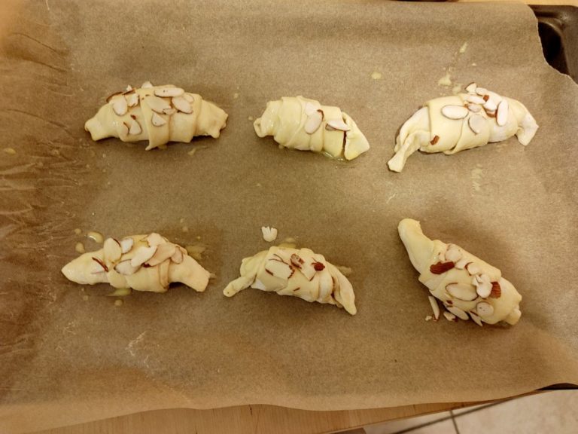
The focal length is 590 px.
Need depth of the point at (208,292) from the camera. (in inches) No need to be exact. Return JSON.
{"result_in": 18}
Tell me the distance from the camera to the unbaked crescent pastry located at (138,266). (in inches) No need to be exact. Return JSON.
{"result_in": 17}
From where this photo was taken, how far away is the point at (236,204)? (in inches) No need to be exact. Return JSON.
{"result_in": 19}
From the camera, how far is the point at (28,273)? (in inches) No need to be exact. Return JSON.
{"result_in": 17}
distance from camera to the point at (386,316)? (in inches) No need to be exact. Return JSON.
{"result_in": 18}
